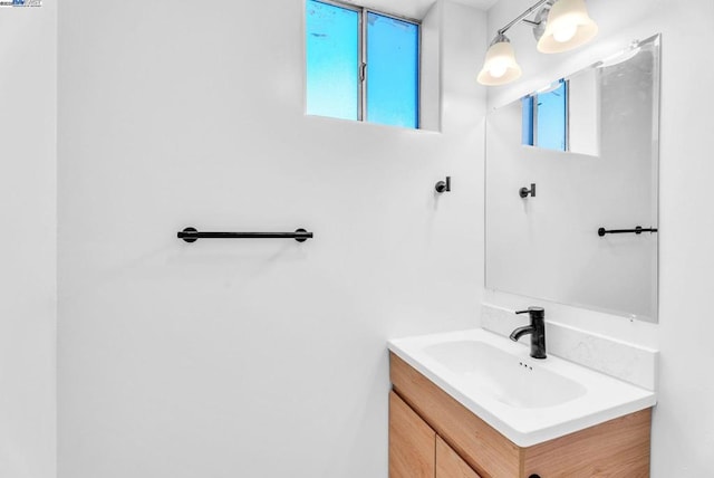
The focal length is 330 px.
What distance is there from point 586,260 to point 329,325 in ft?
3.22

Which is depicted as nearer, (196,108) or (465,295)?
(196,108)

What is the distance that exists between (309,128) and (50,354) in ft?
3.63

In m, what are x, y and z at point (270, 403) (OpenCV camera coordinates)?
(-0.33, 0.63, 1.26)

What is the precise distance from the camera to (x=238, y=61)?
121cm

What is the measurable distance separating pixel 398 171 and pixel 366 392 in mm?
960

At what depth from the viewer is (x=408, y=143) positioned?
1.44 metres

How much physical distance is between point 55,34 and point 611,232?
6.15 feet

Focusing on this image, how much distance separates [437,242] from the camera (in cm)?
150

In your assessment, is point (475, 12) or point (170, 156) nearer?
point (170, 156)

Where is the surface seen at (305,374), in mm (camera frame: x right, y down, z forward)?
(-206, 539, 1300)

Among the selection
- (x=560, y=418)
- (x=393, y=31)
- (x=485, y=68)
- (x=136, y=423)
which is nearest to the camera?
(x=560, y=418)

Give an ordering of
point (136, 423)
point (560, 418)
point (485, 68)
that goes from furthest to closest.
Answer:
1. point (485, 68)
2. point (136, 423)
3. point (560, 418)

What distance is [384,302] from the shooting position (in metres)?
1.41

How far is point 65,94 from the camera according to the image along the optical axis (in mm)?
1030

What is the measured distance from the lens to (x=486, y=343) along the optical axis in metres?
1.41

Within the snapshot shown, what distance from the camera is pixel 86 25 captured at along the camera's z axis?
1.05m

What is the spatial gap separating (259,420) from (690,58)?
5.81 feet

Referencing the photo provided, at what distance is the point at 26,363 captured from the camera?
73cm

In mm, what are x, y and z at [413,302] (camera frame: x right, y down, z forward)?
(252, 282, 1459)

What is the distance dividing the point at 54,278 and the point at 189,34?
922 mm

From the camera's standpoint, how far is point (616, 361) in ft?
3.40

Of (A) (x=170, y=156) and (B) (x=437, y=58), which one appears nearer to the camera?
(A) (x=170, y=156)
